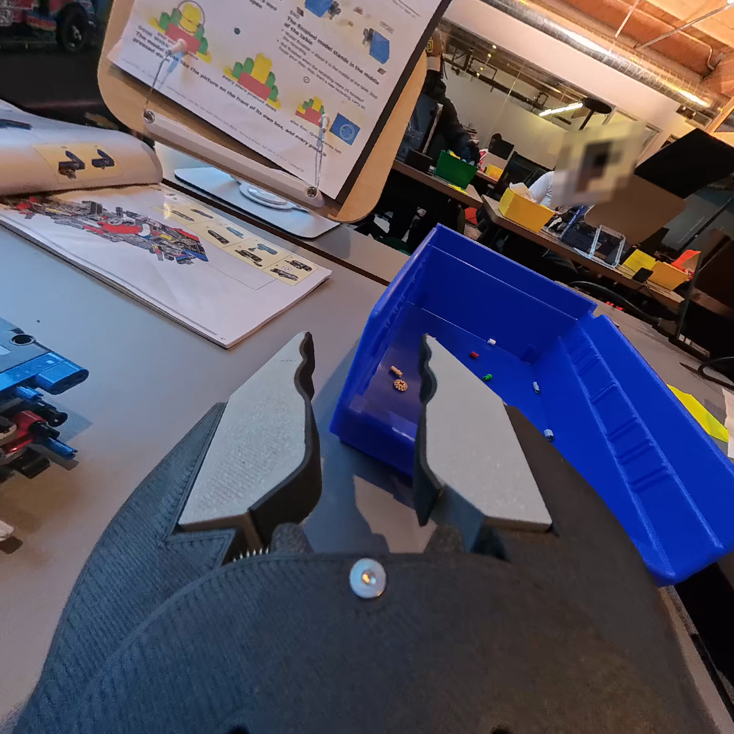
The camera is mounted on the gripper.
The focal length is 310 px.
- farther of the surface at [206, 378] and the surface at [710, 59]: surface at [710, 59]
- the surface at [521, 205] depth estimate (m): 1.44
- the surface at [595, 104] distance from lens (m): 4.68
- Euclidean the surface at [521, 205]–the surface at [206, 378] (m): 1.67
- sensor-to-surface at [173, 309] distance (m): 0.24
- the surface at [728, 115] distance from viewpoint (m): 4.36
